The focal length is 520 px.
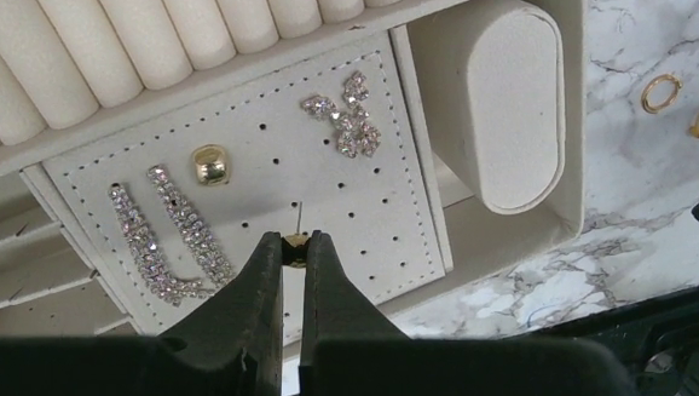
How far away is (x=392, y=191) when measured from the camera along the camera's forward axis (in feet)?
0.57

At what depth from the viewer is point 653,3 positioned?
0.851 ft

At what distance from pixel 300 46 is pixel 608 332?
0.37 metres

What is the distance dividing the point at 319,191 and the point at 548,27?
0.08m

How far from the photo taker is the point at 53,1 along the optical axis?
0.397 feet

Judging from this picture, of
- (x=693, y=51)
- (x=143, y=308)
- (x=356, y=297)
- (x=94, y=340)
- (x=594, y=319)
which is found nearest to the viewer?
(x=94, y=340)

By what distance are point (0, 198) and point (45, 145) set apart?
5.2 centimetres

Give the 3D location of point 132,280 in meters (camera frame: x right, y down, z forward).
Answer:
(-0.066, 0.025, 0.157)

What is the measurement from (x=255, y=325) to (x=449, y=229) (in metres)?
0.14

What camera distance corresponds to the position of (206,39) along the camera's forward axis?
137 millimetres

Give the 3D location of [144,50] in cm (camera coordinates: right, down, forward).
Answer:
(-5.4, -3.9, 13.3)

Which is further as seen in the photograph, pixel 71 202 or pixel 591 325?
pixel 591 325

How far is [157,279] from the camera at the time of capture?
159 millimetres

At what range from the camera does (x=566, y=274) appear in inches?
13.94

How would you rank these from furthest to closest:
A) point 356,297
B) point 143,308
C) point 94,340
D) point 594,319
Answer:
point 594,319
point 143,308
point 356,297
point 94,340

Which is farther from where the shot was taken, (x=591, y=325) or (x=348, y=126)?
(x=591, y=325)

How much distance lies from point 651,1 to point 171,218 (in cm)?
24.9

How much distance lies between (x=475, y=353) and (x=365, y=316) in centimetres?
5.4

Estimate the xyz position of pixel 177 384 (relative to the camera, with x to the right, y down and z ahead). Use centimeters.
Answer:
(-1.3, 1.4, 4.0)

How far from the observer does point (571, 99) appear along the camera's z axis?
6.56 inches

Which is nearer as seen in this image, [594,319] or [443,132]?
[443,132]

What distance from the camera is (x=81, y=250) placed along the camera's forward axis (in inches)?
5.84

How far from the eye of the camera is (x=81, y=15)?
0.12 m
